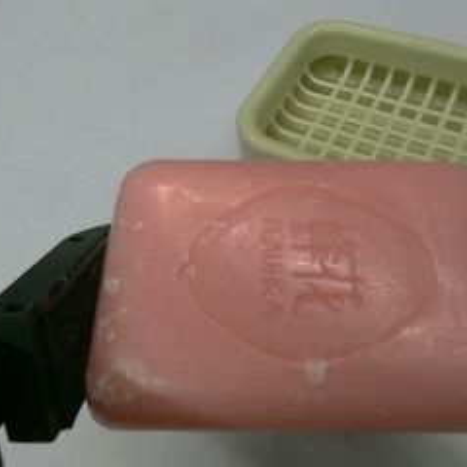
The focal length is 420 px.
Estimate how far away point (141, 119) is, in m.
0.224
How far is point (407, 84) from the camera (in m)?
0.190
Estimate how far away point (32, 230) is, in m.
0.196
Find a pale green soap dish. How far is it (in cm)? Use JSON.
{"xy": [368, 92], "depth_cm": 20.1}
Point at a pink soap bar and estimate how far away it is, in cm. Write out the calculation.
Location: (308, 306)
Endpoints: (310, 162), (310, 429)
Size in the image = 429 - 162 = 267 px
Actual size: about 4.8 cm
Distance from the camera = focal length * actual size / size in the image = 420 * 4.8 / 267 = 7.6 cm
